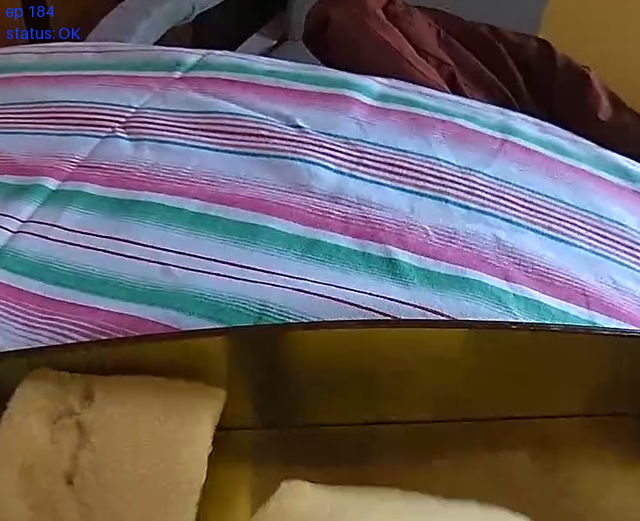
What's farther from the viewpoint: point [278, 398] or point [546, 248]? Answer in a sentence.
Between point [278, 398] and point [546, 248], the one lying at greater depth is point [546, 248].
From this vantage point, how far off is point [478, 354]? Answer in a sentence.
The camera's distance to point [478, 354] comes out to 142 mm.
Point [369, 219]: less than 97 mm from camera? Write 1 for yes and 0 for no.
0
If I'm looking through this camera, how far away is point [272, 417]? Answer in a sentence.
The picture puts point [272, 417] at a depth of 164 mm.
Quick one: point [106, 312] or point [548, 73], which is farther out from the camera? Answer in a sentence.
For point [548, 73] versus point [106, 312], the deeper object is point [548, 73].
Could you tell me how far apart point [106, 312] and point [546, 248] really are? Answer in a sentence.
The distance of point [106, 312] from point [546, 248] is about 193 mm.
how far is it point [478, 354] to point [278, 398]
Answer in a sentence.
The actual distance between point [478, 354] and point [278, 398] is close to 60 mm.
